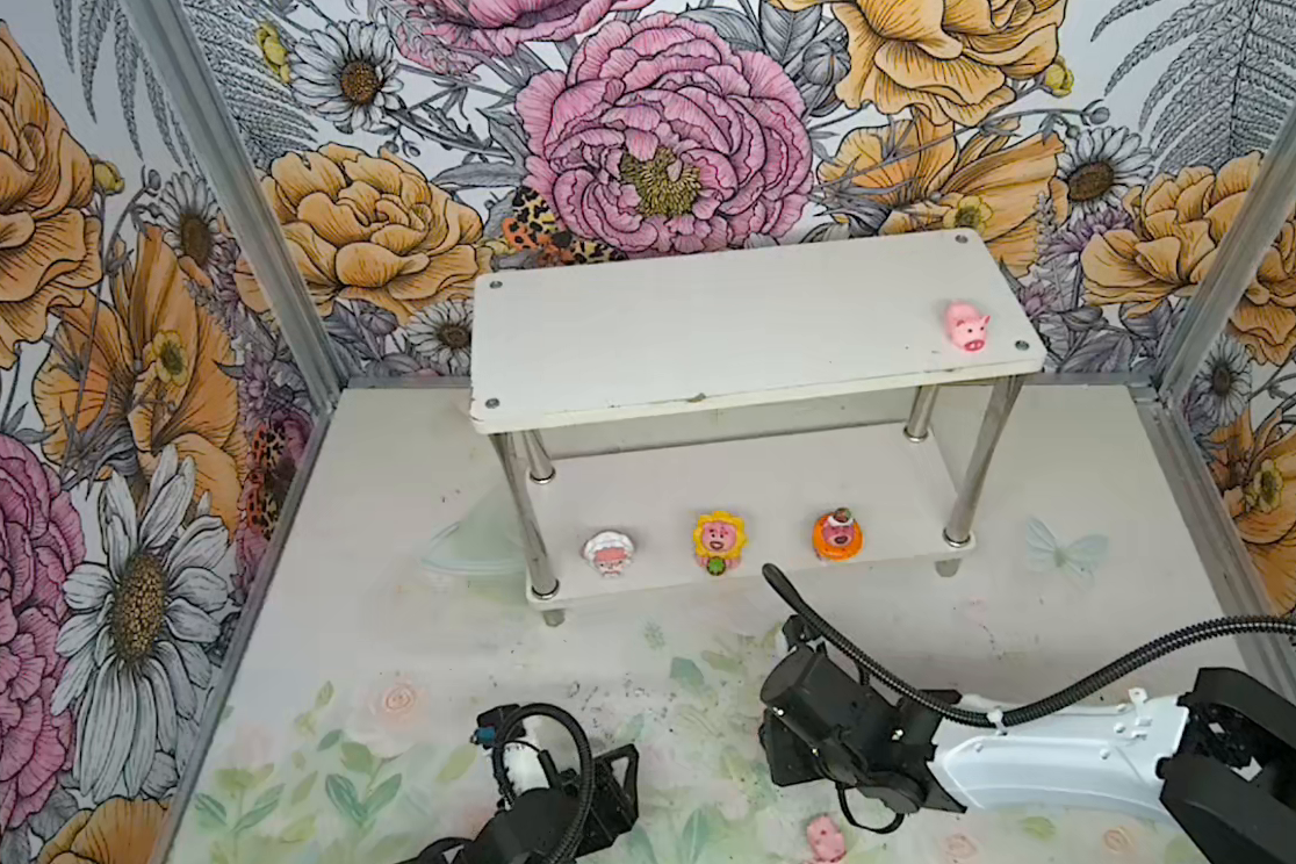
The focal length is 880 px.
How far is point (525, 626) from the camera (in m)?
0.986
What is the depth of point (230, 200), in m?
0.996
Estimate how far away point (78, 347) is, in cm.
77.0
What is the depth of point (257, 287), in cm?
107.8
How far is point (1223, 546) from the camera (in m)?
1.107
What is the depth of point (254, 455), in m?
1.070
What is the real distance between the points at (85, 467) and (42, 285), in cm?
16.0
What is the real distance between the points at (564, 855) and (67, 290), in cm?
63.2
